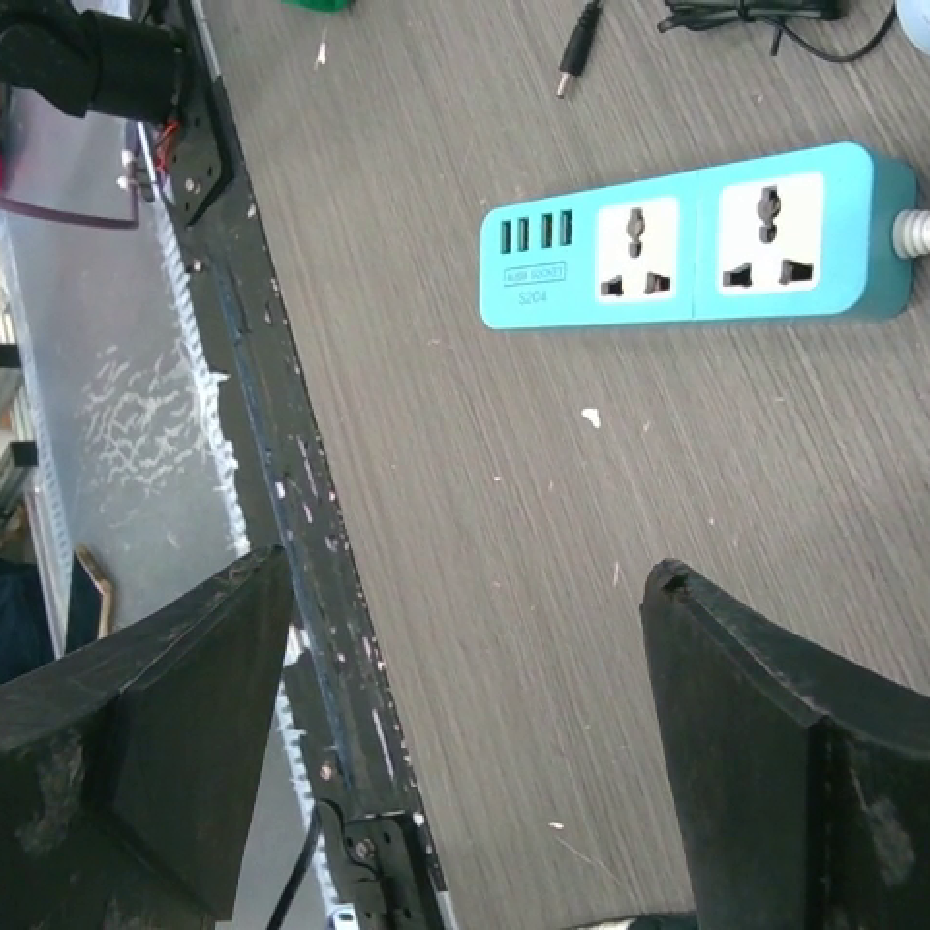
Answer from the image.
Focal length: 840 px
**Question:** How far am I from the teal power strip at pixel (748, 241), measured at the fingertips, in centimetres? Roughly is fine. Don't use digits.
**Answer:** seventeen centimetres

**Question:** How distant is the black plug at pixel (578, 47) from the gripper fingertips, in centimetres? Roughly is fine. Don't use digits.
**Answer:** twenty-seven centimetres

